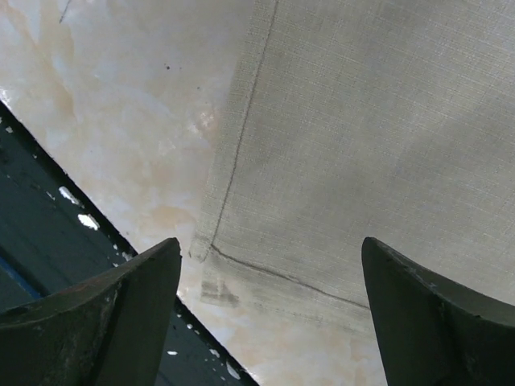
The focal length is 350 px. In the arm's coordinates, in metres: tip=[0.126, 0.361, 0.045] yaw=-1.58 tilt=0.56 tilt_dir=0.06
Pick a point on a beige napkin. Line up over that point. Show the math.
Beige napkin: at (421, 130)
Where the gripper would land: (274, 215)
Gap right in the image ≈ 0.068 m
Gap up in the image ≈ 0.045 m
Image right, in the arm's axes = (cos(yaw), sin(yaw)) = (cos(-1.58), sin(-1.58)) = (-0.009, -1.000)
Image up, in the arm's axes = (-sin(yaw), cos(yaw)) = (1.000, -0.009)
Move = gap right * image right + gap up * image up = 0.068 * (-0.009, -1.000) + 0.045 * (1.000, -0.009) = (0.044, -0.068) m
New position = tip + move = (0.126, 0.361) + (0.044, -0.068) = (0.170, 0.293) m
Length of the move = sqrt(0.044^2 + (-0.068)^2) = 0.081 m
Lined up already (within 0.02 m)? 0.081 >= 0.02, so no
